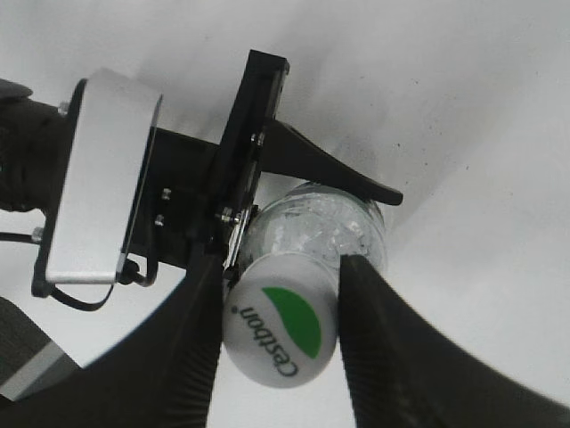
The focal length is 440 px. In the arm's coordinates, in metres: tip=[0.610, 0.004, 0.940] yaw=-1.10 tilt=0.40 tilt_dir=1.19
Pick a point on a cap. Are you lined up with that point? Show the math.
Cap: at (280, 333)
Spot straight below the gripper: (282, 289)
Offset right in the image ≈ 0.004 m
Offset up in the image ≈ -0.005 m
Image right, in the arm's axes = (cos(yaw), sin(yaw)) = (cos(-1.10), sin(-1.10)) = (0.454, -0.891)
Image up, in the arm's axes = (-sin(yaw), cos(yaw)) = (0.891, 0.454)
Move = offset right × image right + offset up × image up = 0.004 × (0.454, -0.891) + (-0.005) × (0.891, 0.454) = (-0.003, -0.006) m
Target = tip + move = (0.610, 0.004) + (-0.003, -0.006) = (0.607, -0.002) m
Length of the move = √((-0.003)² + (-0.006)²) = 0.007 m
Lined up (within 0.02 m)? 0.007 < 0.02, so yes
